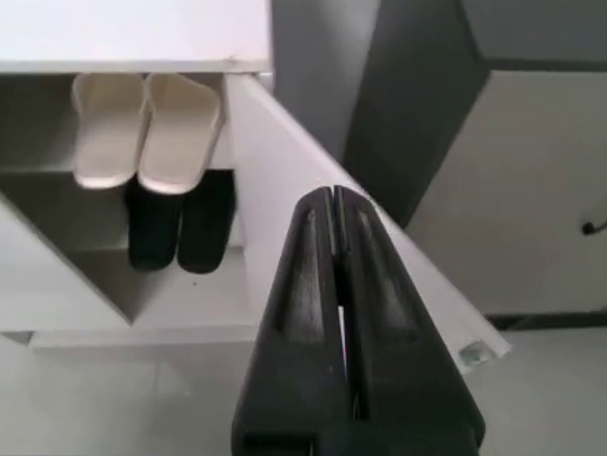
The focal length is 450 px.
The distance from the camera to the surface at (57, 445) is 99 cm.
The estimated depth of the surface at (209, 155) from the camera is 58 cm.
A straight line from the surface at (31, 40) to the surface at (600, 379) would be 135 cm long.
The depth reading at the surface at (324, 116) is 86 cm.
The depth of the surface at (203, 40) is 35 cm.
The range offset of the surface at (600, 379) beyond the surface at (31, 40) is 79 cm.
